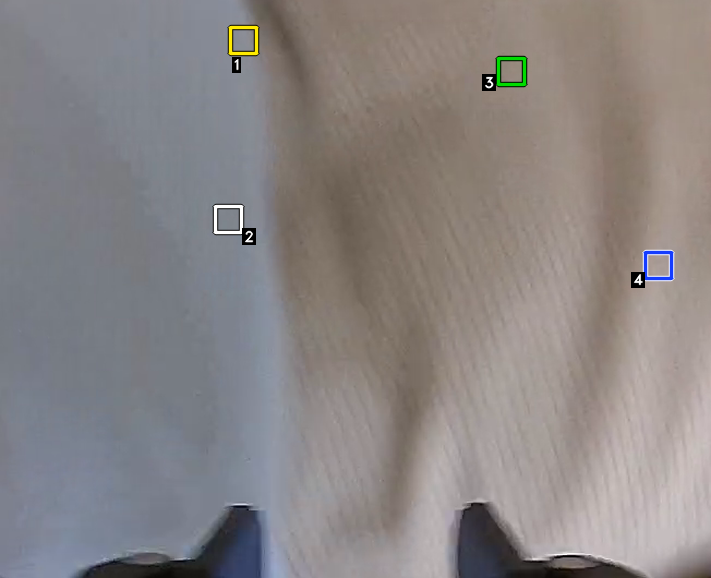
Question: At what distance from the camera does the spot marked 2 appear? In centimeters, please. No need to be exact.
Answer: Estimated at 23 cm.

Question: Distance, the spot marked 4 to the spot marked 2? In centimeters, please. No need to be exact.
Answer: Estimated: 13 cm.

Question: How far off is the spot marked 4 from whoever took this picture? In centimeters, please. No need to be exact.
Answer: About 23 cm.

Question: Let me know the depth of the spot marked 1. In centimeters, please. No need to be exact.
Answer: 25 cm or so.

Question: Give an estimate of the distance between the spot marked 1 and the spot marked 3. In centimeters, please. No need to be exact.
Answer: Best guess: 9 cm.

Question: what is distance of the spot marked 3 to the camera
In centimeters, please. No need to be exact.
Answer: The camera is 25 cm from the spot marked 3.

